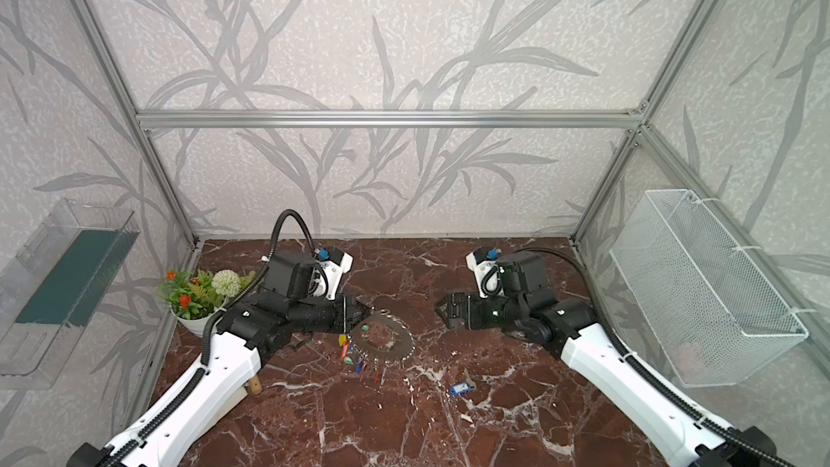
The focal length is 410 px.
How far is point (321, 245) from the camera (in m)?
1.231
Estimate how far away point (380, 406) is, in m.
0.904
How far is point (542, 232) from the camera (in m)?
1.285
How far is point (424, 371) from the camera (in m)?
0.963
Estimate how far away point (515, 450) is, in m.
0.847
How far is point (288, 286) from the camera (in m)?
0.578
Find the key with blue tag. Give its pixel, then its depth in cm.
(464, 387), 92.7 cm
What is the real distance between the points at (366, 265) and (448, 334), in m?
0.310
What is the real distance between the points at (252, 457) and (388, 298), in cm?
50.2
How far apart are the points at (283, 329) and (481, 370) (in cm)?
58.2
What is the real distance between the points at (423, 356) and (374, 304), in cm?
19.7
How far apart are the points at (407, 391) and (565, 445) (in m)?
0.347
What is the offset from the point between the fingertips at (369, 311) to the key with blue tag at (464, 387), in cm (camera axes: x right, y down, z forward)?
21.7, 19.0, 17.2
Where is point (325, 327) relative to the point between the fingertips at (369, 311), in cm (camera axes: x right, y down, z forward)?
-7.2, 1.8, -8.9
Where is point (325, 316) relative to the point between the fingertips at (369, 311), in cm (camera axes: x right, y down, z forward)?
-7.2, 0.0, -9.9
